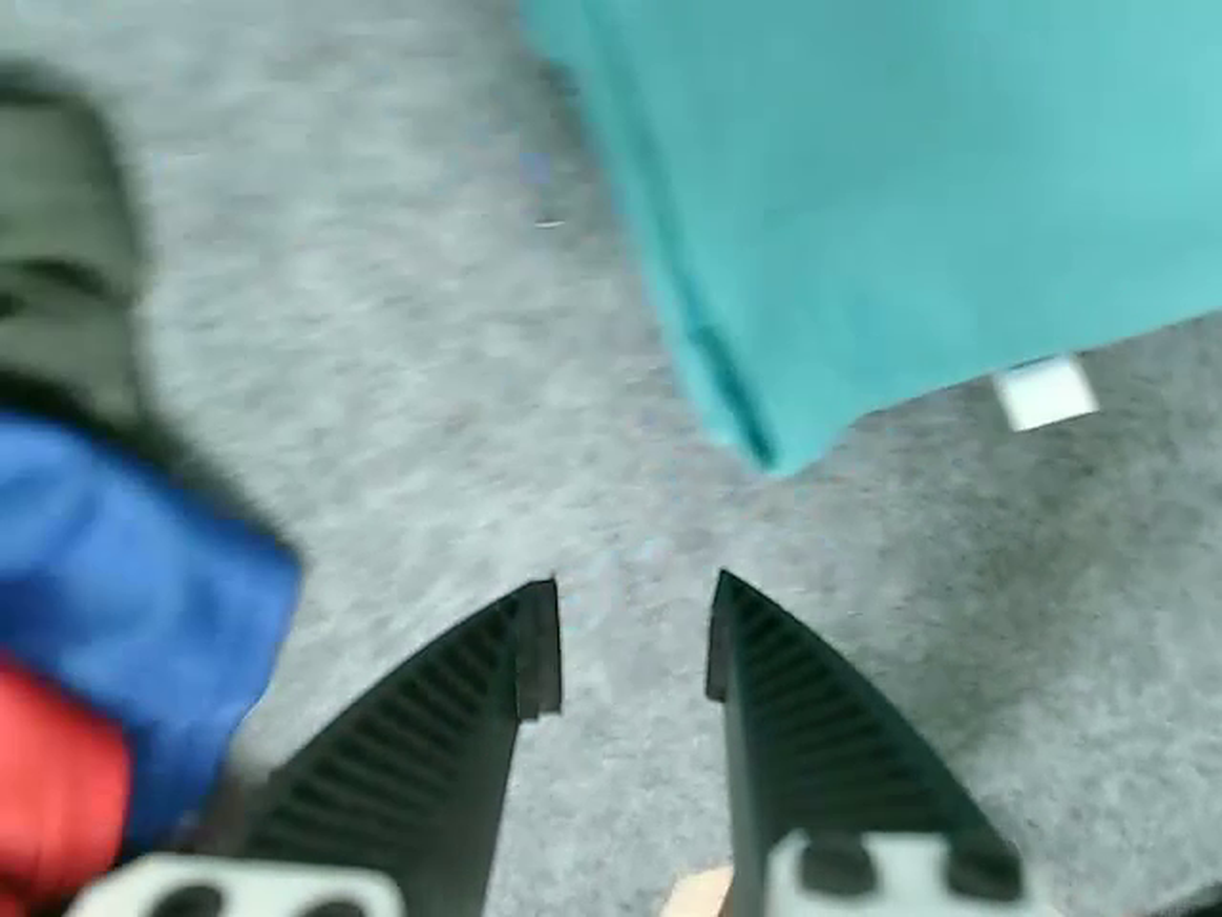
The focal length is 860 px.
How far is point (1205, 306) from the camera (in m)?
0.186
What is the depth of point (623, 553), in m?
0.215
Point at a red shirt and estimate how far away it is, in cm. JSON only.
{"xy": [48, 805], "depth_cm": 18.7}
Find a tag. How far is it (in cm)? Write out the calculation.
Pixel: (1045, 392)
Opposite edges: (1000, 405), (1088, 381)
Span in the image = sqrt((1088 - 1000)**2 + (405 - 381)**2) = 91 px
True span ~ 2.0 cm
Depth = focal length * true span / span in the image = 860 * 2.0 / 91 = 18.9 cm
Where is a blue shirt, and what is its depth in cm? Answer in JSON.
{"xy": [136, 595], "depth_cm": 19.0}
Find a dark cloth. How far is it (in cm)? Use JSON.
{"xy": [69, 251], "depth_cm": 16.9}
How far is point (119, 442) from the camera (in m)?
0.193
